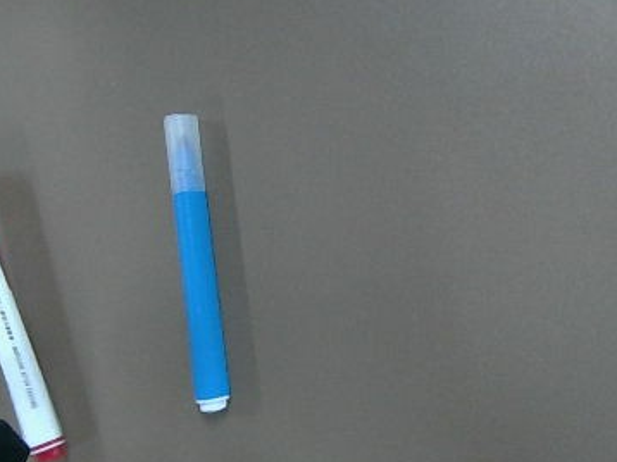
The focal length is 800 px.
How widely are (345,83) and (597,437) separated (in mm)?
187

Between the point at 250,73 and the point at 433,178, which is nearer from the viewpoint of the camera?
the point at 433,178

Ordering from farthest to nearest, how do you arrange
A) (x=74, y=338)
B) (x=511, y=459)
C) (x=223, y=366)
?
(x=74, y=338) → (x=223, y=366) → (x=511, y=459)

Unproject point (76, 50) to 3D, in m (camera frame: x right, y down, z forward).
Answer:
(-0.110, -0.086, 0.390)

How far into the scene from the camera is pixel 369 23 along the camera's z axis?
35.6 centimetres

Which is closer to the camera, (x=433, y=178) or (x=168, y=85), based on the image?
(x=433, y=178)

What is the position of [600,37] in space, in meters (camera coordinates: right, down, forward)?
(0.124, -0.083, 0.332)

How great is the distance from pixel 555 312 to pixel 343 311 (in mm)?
92

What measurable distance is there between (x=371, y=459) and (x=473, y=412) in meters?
0.049

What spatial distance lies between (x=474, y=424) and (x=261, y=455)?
9.7cm

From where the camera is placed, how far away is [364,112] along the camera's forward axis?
1.164 feet

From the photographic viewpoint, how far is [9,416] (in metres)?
0.388

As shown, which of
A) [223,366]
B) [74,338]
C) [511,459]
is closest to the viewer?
[511,459]

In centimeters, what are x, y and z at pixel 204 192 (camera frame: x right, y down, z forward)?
(-4.7, -1.7, 36.4)

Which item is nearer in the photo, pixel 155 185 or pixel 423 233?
pixel 423 233

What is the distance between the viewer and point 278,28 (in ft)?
1.203

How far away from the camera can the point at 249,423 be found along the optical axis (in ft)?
1.180

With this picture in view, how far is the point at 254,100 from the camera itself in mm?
368

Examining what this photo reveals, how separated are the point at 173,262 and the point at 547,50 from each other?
0.630 ft

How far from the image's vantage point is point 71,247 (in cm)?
38.5

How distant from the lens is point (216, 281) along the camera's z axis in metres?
0.362

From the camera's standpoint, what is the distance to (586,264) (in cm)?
32.8

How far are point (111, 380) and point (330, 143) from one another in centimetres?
15.0
